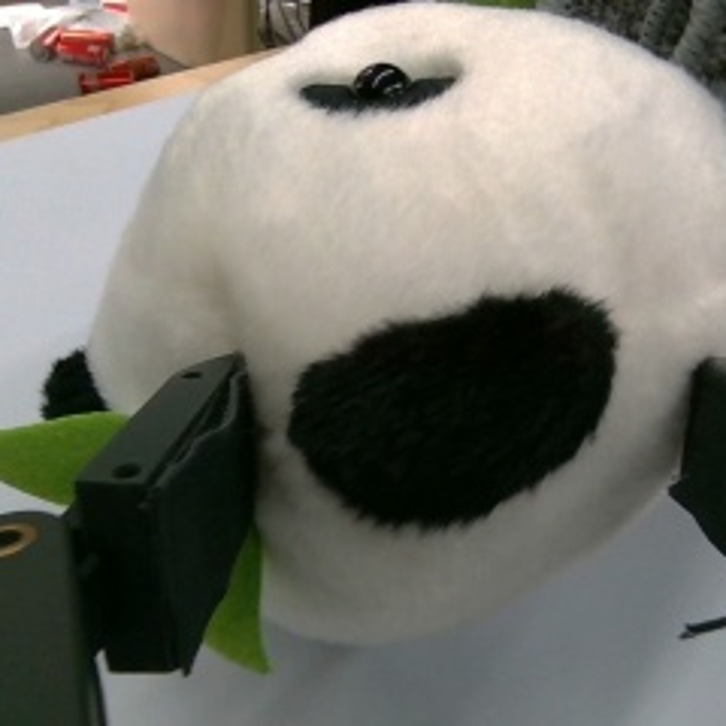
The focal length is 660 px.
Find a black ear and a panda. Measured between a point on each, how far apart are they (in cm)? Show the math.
Black ear: pixel (452, 409), depth ≈ 10.9 cm
Panda: pixel (470, 219), depth ≈ 11.6 cm
Difference in the image plane ≈ 3.3 cm
Depth difference = 11.6 - 10.9 = 0.7 cm
Total distance = sqrt(difference in the image plane^2 + depth difference^2) = sqrt(3.3^2 + 0.7^2) = 3.4 cm
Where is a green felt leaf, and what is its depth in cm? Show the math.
Pixel: (37, 455)
Edge pixels: (38, 424), (50, 499)
Apparent span = sqrt((50 - 38)^2 + (499 - 424)^2) = 76 px
True span ≈ 1.3 cm
Depth = focal length * true span / apparent span = 660 * 1.3 / 76 = 11.3 cm
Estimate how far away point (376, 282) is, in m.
0.109
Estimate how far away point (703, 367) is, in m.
0.098
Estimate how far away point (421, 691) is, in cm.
15.6
